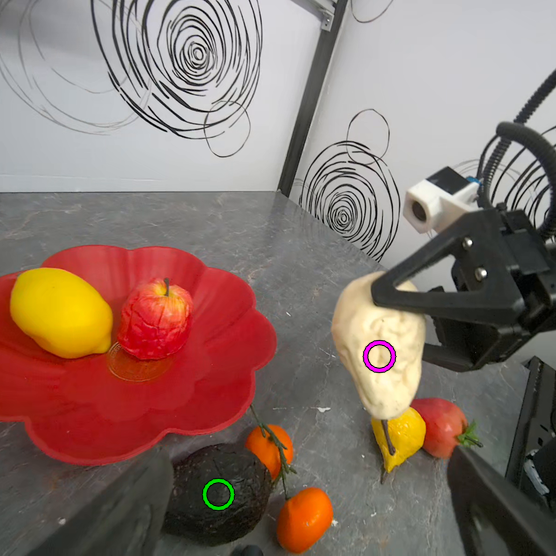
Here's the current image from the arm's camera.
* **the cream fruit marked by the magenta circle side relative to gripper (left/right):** right
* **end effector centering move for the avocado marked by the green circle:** left by 2 in, down by 5 in
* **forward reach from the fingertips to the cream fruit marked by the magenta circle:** 4 in
